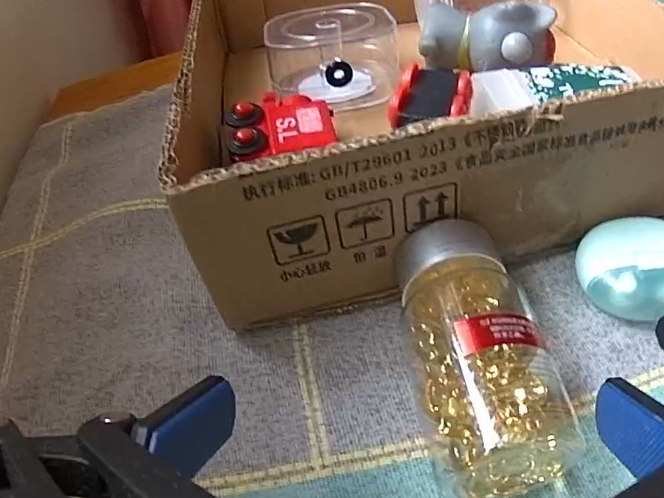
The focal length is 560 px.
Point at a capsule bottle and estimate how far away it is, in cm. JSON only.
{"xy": [485, 364], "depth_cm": 16.4}
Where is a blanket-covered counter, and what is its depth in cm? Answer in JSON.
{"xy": [62, 287], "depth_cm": 23.6}
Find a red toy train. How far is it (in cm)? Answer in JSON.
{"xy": [285, 131], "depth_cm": 23.9}
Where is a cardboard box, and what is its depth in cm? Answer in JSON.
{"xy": [496, 203], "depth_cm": 20.9}
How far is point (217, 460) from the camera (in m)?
0.18
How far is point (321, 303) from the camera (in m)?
0.22
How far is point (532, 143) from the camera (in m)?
0.19
